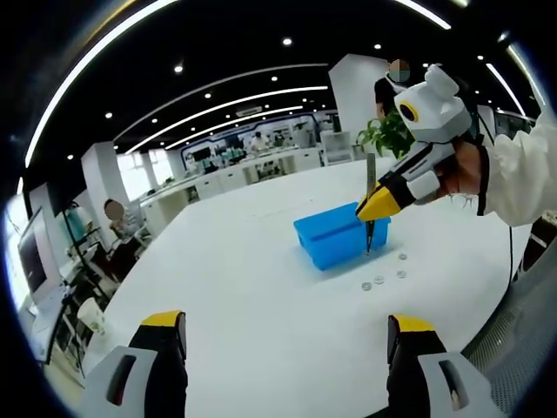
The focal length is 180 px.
**Can you see the washers?**
yes

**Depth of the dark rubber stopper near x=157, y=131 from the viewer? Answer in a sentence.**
I can't see the dark rubber stopper here.

